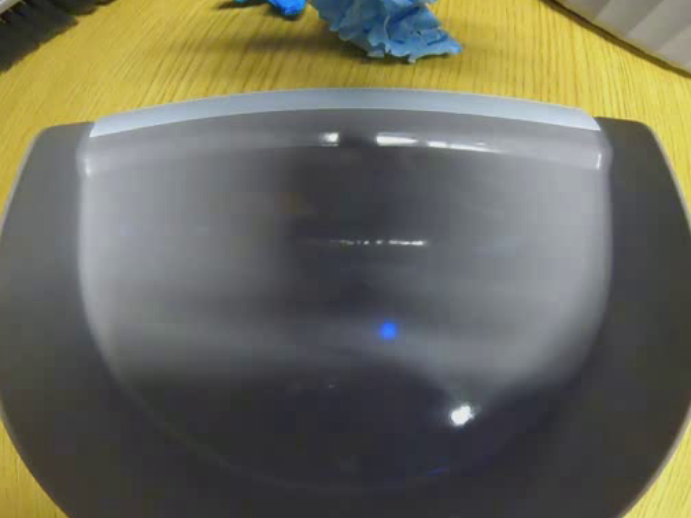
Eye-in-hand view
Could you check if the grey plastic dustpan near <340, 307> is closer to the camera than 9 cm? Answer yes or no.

no

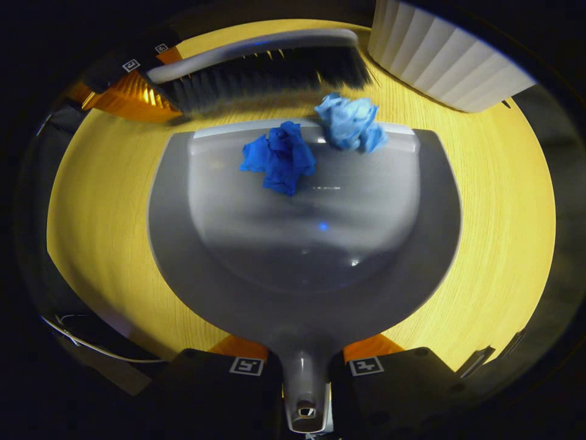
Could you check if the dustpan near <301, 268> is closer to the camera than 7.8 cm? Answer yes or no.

no

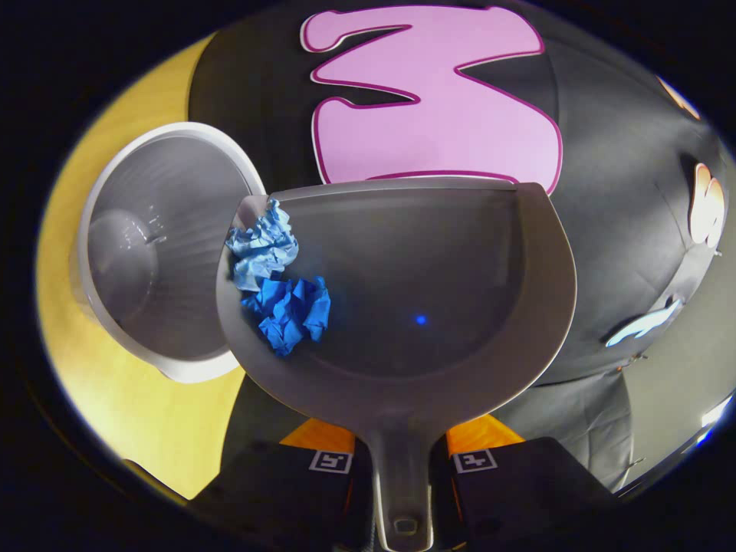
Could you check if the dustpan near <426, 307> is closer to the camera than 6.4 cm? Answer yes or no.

no

